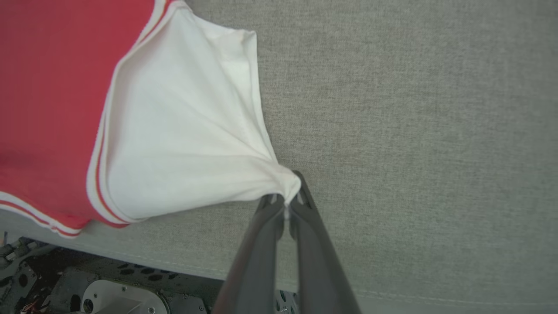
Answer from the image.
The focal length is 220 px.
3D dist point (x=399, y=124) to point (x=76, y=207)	8.3 in
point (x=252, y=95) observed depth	5.0 in
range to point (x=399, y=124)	5.0 in
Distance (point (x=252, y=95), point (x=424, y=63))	4.1 in
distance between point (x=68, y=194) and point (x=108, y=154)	1.9 in
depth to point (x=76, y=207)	5.3 in
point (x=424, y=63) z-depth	4.9 in
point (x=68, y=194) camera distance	5.3 in
